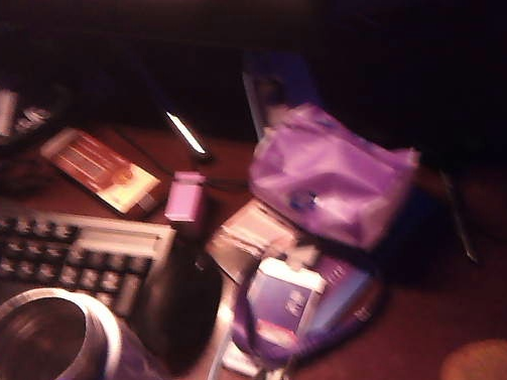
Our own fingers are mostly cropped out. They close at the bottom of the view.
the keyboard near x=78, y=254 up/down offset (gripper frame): Down by 17.5 cm.
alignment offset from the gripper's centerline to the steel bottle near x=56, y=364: Left by 11.7 cm, then down by 10.1 cm.
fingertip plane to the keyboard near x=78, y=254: 27.6 cm.
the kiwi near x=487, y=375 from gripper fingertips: 30.2 cm.
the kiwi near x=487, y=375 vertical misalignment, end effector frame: Down by 20.7 cm.
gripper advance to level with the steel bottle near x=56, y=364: 8.8 cm.
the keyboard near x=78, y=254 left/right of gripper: Left.
